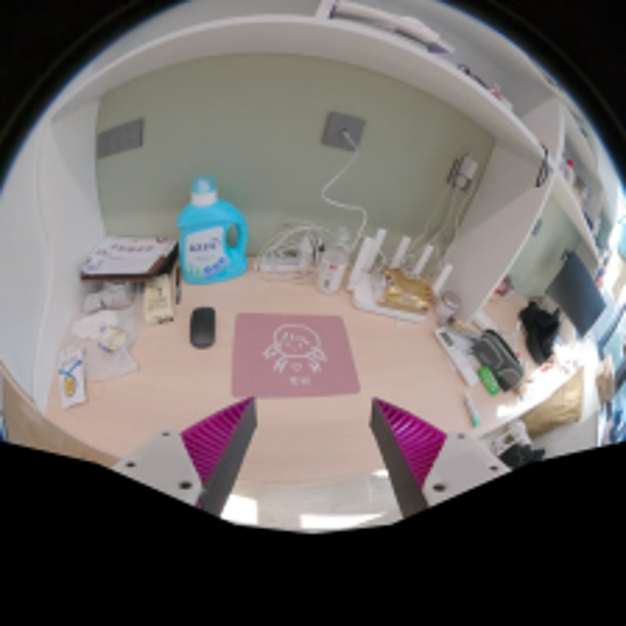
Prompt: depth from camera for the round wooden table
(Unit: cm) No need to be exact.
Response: not in view

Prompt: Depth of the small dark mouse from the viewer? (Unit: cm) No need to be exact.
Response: 49cm

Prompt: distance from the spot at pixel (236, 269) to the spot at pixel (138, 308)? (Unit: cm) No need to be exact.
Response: 28cm

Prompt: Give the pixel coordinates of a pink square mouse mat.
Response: (292, 353)

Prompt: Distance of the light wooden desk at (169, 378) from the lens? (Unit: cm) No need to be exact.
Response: 41cm

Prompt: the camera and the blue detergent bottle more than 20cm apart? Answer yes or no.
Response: yes

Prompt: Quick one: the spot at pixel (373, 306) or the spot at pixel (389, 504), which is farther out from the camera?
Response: the spot at pixel (389, 504)

